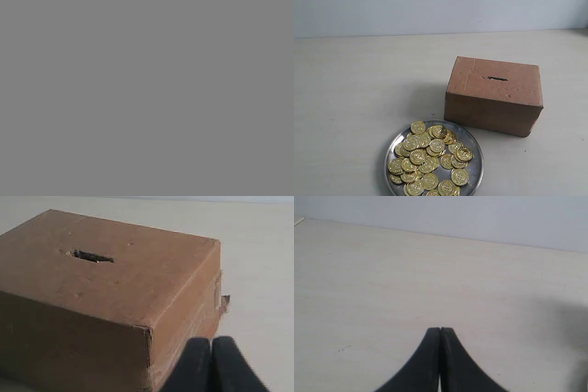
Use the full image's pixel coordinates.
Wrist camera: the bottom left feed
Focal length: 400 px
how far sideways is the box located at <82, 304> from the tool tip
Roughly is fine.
left 0.09 meters
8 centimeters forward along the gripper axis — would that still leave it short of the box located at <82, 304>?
yes
